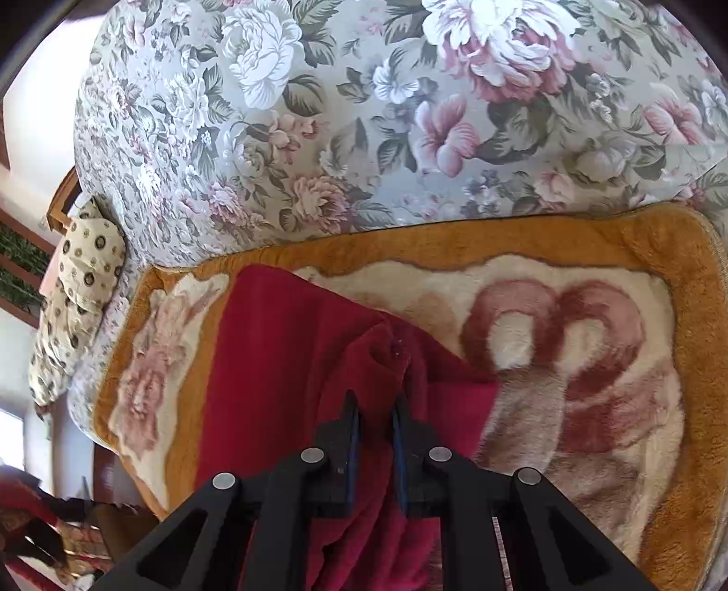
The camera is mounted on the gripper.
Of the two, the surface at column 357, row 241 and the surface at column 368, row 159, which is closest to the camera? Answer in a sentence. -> In the comparison between the surface at column 357, row 241 and the surface at column 368, row 159, the closer to the camera is the surface at column 368, row 159.
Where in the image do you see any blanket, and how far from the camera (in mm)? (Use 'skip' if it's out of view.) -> column 600, row 368, 130 mm
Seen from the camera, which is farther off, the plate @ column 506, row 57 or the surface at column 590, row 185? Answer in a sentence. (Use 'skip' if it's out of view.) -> skip
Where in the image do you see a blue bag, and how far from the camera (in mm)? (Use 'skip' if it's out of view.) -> skip
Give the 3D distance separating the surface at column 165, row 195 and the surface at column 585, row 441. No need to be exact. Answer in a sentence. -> Taking depth into account, the surface at column 165, row 195 and the surface at column 585, row 441 are 629 mm apart.
